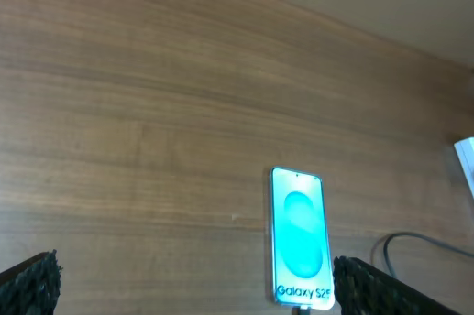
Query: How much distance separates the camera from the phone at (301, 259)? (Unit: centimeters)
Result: Roughly 31.6 centimeters
